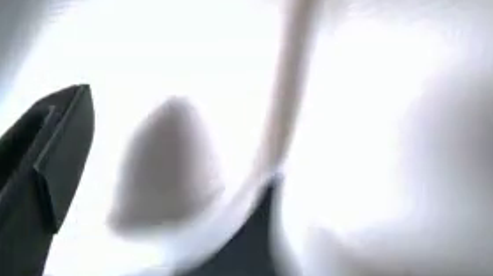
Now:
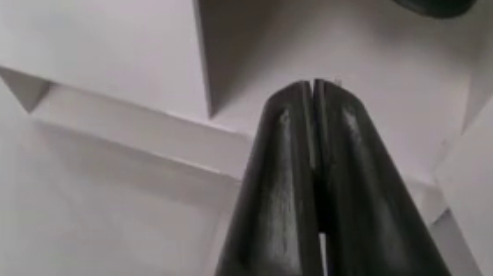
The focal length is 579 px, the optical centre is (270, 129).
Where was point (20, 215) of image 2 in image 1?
out of view
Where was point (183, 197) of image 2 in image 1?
out of view
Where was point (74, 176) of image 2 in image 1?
out of view
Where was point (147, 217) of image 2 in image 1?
out of view
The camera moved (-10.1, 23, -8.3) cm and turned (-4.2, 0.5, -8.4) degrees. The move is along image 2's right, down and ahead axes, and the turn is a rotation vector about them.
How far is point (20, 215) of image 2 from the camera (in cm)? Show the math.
Match in image 1: out of view, so can't triangulate
Depth by eye ≈ 78.2 cm
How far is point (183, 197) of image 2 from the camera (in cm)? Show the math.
Match in image 1: out of view, so can't triangulate
Depth by eye ≈ 79.2 cm
